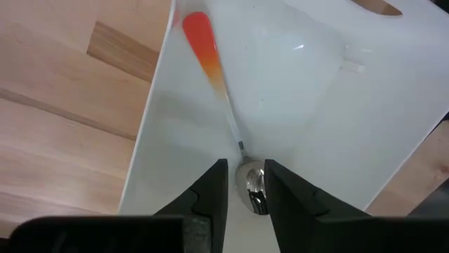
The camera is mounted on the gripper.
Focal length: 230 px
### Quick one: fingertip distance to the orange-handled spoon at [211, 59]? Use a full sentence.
The distance from the fingertips to the orange-handled spoon at [211, 59] is 8.3 centimeters.

